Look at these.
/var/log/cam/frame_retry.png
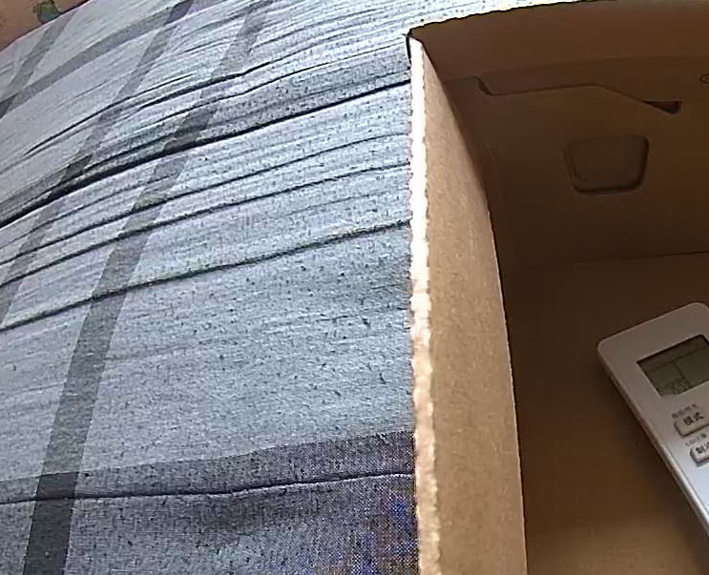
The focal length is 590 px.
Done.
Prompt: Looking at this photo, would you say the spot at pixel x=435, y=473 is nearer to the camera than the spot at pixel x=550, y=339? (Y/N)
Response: Y

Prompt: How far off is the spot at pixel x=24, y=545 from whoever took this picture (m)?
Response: 0.227

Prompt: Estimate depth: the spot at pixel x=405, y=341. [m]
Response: 0.228

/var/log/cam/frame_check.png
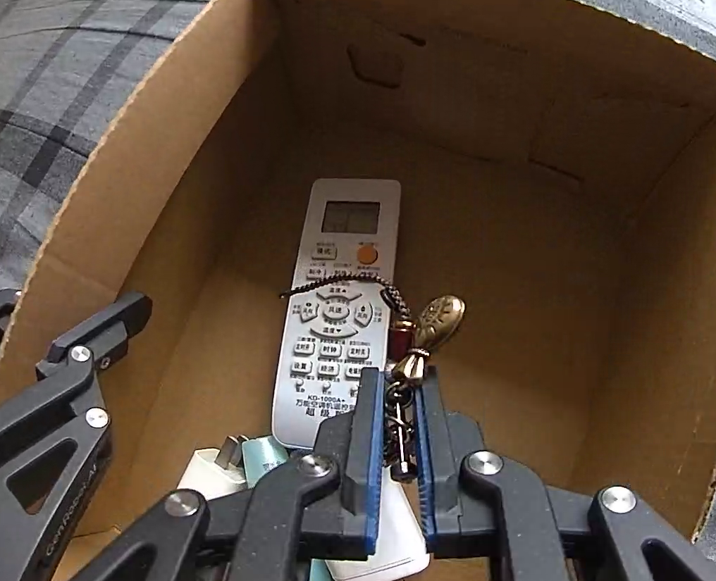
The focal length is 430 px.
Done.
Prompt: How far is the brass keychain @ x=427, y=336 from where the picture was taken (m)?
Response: 0.118

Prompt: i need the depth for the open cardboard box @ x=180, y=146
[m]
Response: 0.158

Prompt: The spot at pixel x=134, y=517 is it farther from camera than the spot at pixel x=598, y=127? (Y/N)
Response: Y

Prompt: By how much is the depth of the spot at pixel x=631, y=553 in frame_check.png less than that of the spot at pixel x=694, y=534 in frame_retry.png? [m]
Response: 0.096

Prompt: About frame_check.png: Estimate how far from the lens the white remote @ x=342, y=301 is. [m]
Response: 0.193

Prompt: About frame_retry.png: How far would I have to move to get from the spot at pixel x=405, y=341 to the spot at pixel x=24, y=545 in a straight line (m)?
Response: 0.200

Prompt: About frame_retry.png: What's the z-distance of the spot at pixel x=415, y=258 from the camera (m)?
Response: 0.105

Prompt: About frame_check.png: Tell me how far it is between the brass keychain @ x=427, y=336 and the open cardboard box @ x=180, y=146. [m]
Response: 0.121

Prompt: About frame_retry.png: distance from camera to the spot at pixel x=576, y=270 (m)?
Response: 0.221

